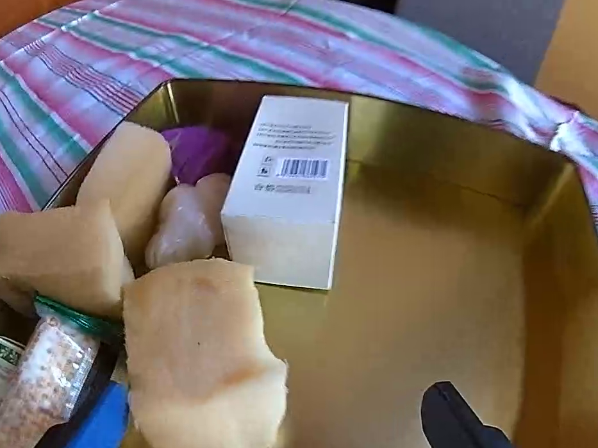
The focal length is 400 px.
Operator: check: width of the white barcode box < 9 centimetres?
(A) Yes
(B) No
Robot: (A) Yes
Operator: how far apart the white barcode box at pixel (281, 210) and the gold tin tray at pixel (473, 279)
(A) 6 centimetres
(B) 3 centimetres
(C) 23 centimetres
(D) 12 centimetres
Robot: (D) 12 centimetres
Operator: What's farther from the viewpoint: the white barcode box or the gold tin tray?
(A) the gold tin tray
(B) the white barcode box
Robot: (A) the gold tin tray
